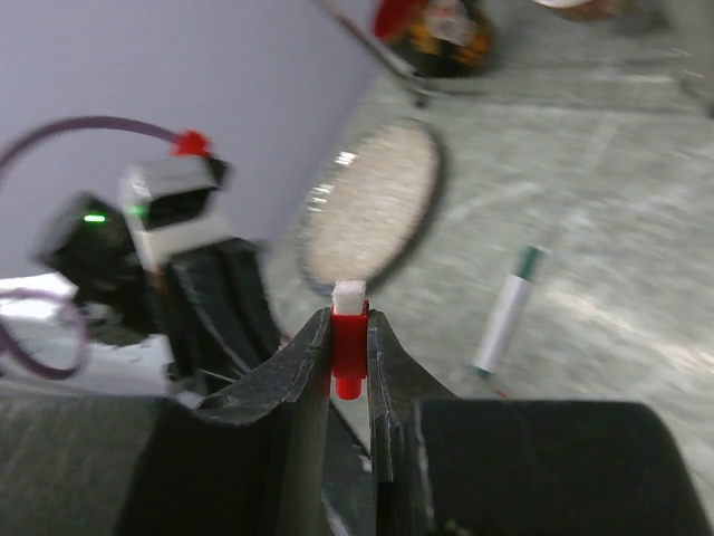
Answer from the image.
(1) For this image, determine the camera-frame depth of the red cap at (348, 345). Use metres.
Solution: 0.134
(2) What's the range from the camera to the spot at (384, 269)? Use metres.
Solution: 0.542
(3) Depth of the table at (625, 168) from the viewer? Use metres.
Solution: 0.361
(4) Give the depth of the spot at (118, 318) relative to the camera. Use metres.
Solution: 0.358
